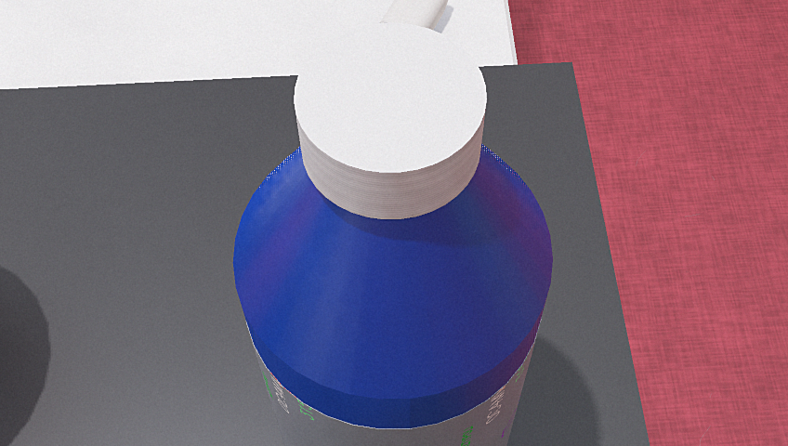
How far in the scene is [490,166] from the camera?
0.17m

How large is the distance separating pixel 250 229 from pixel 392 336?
0.122 feet

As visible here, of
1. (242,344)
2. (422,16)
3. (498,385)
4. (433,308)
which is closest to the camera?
(433,308)

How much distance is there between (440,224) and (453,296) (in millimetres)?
14

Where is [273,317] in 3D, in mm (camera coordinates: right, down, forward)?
(-22, 17, 177)

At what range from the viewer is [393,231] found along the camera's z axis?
159 millimetres

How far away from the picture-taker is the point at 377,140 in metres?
0.15

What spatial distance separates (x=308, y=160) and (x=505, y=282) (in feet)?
0.15

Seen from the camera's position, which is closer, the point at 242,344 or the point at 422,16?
the point at 242,344

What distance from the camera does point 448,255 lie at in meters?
0.16

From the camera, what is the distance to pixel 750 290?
0.99 metres

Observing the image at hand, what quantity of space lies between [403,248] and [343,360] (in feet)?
0.09

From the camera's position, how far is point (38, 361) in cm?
29.7

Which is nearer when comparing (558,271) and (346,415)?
(346,415)

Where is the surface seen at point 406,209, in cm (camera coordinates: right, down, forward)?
(0.2, -0.2, 15.2)

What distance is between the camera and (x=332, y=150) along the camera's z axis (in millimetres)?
145

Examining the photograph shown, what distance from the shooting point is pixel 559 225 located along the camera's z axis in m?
0.32

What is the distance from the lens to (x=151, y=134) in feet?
1.12

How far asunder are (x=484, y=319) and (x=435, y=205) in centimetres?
2.9

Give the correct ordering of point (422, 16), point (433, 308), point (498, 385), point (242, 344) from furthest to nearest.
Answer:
point (422, 16) > point (242, 344) > point (498, 385) > point (433, 308)

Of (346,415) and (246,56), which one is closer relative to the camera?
(346,415)

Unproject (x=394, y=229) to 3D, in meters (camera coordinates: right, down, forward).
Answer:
(0.000, 0.001, 0.159)

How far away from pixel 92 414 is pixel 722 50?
103.7cm
